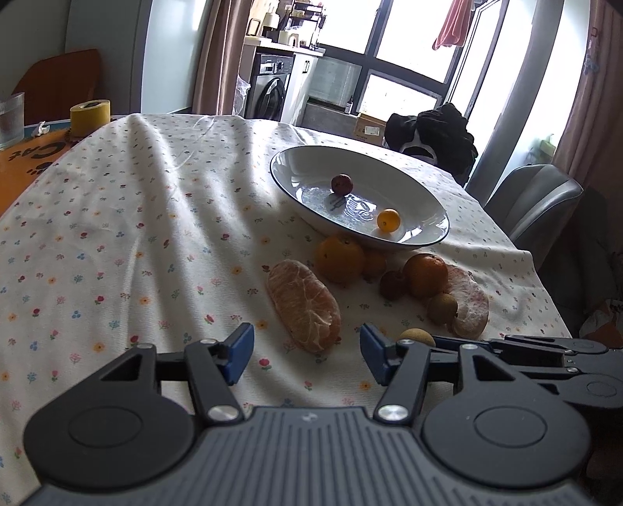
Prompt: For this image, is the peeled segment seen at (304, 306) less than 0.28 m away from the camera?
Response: Yes.

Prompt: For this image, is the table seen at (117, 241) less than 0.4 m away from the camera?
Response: Yes.

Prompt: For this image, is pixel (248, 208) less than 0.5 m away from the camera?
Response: Yes.

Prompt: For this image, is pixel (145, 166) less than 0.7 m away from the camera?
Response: Yes.

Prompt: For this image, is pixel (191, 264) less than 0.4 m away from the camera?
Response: Yes.

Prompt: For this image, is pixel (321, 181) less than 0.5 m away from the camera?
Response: Yes.

